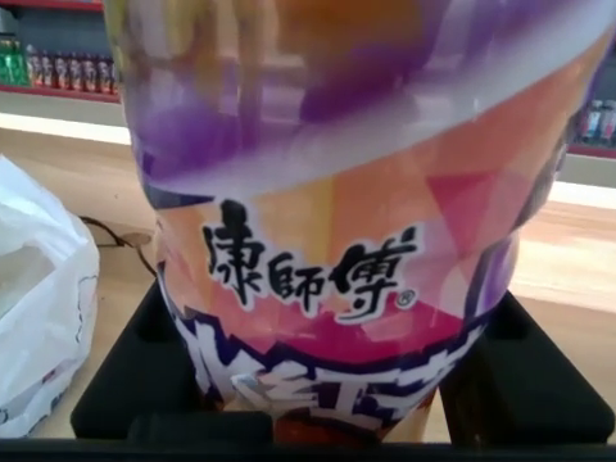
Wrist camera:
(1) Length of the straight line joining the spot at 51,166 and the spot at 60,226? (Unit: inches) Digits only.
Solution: 10.5
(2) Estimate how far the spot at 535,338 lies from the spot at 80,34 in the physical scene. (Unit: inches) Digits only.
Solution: 97.7
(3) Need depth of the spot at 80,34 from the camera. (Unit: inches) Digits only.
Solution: 79.3
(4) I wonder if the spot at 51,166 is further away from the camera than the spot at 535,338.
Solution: yes
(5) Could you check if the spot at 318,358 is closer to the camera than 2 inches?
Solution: no
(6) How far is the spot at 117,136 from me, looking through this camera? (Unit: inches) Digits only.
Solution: 18.4
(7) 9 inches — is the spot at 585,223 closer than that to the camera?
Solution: no
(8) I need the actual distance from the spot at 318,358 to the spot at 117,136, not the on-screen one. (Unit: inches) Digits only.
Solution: 18.8
